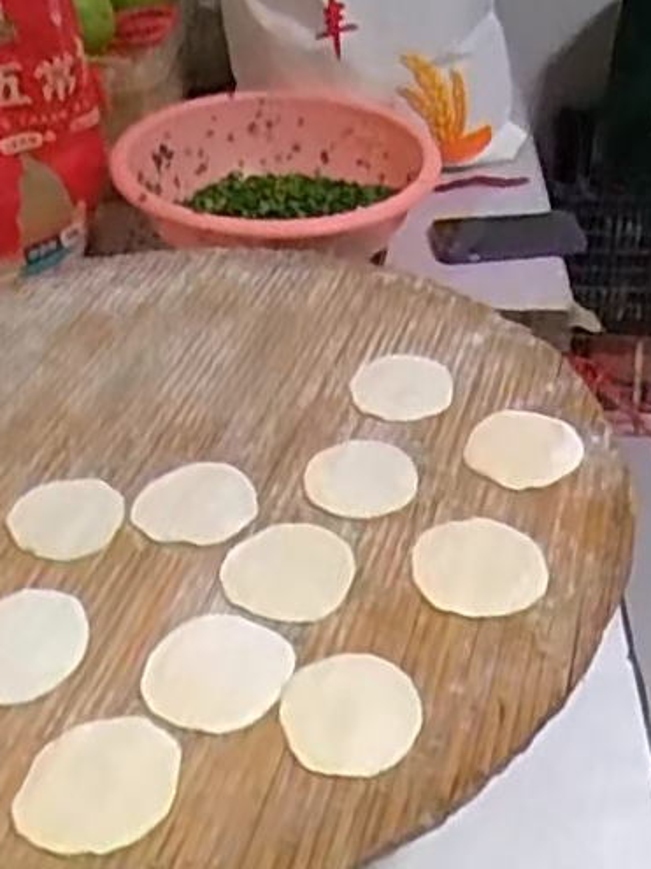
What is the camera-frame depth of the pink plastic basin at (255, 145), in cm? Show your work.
Edges: (108, 159), (439, 180)
Actual size across the view ≈ 31.2 cm
Size in the image = √((439 − 108)² + (180 − 159)²) = 332 px
Focal length ≈ 1130 px
Distance from the camera = focal length × actual size / size in the image = 1130 × 31.2 / 332 = 106.2 cm
